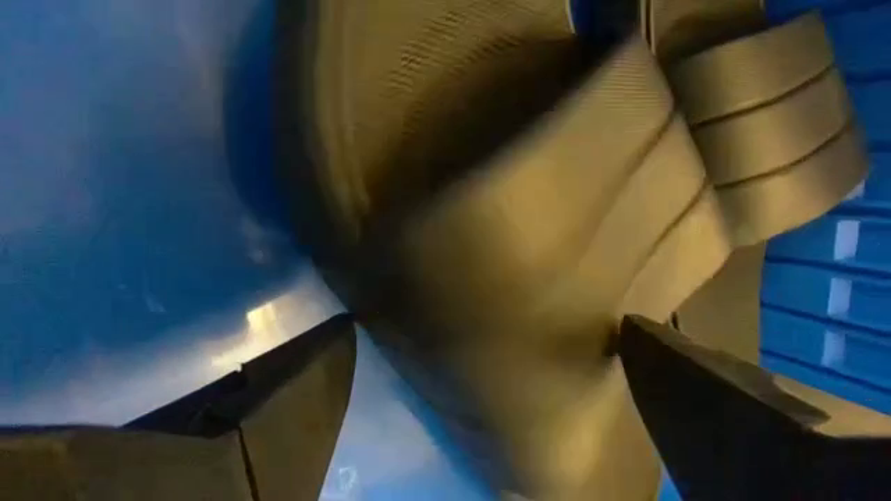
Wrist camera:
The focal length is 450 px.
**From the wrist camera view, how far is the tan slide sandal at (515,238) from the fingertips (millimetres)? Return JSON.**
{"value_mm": 27}

